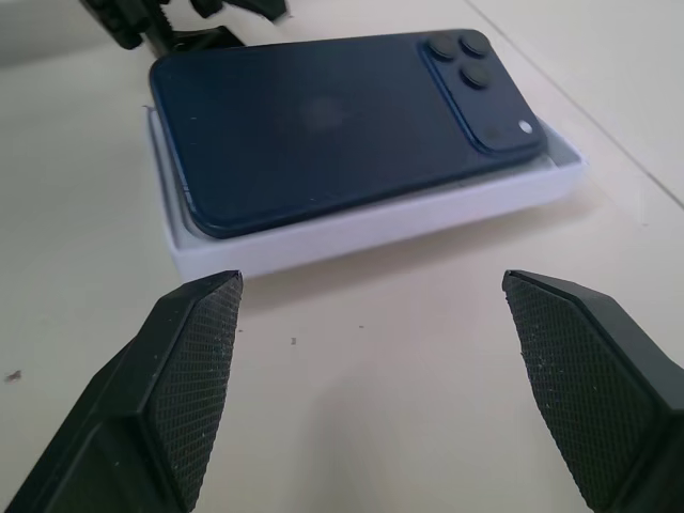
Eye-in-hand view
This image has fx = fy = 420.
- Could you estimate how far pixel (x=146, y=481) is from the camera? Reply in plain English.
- The range from the camera to pixel (x=146, y=481) is 0.060 meters.
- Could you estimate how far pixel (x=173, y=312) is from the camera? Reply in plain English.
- The range from the camera to pixel (x=173, y=312) is 0.072 meters.
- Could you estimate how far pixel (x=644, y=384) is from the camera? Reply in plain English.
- The range from the camera to pixel (x=644, y=384) is 0.058 meters.
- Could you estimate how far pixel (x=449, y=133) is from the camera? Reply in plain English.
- The range from the camera to pixel (x=449, y=133) is 0.165 meters.
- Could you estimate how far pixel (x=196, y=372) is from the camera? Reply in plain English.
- The range from the camera to pixel (x=196, y=372) is 0.071 meters.
